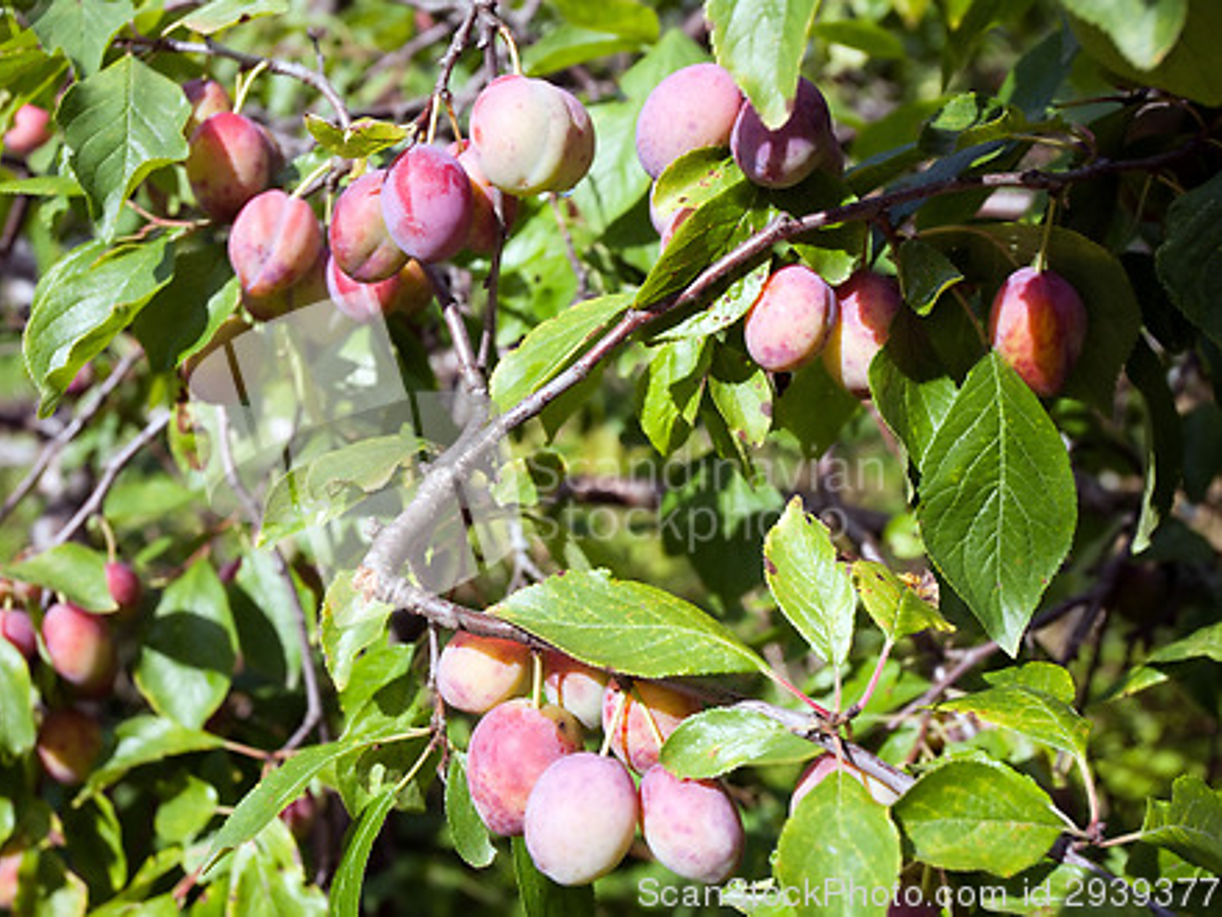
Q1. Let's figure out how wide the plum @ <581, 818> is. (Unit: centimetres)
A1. about 3.2 centimetres

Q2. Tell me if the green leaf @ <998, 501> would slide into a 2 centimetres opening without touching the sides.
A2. no

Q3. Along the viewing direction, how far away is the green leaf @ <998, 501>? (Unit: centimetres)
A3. about 52.6 centimetres

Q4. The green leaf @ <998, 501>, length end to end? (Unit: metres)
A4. about 0.090 metres

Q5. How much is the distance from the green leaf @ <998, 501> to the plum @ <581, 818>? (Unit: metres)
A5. about 0.157 metres

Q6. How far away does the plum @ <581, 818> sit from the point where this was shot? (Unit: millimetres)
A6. about 503 millimetres

